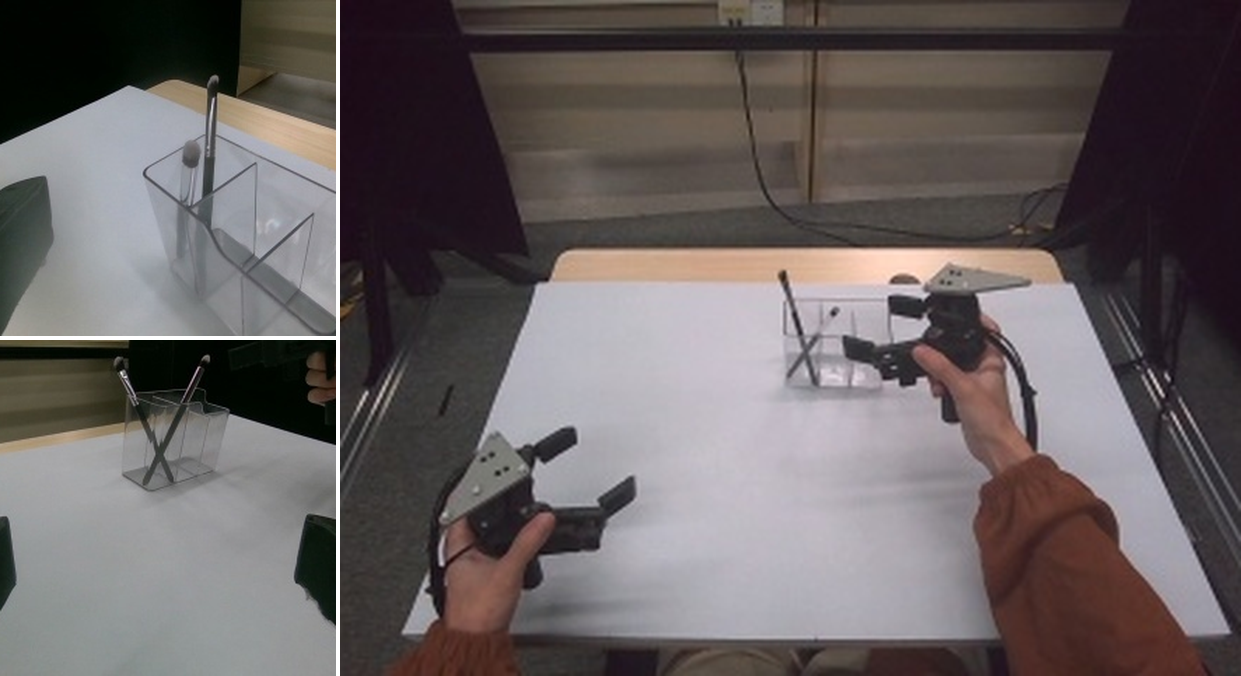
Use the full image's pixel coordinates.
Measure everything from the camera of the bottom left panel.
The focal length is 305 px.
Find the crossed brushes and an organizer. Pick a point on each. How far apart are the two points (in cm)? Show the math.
Crossed brushes: at (136, 406), depth ~ 33.8 cm
Organizer: at (199, 430), depth ~ 36.1 cm
Difference across the image ~ 7.9 cm
Depth difference = 36.1 - 33.8 = 2.3 cm
Distance = sqrt(difference across the image**2 + depth difference**2) = sqrt(7.9**2 + 2.3**2) = 8.2 cm
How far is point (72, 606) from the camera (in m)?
0.211
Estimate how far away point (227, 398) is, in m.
1.236
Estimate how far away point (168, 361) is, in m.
1.395
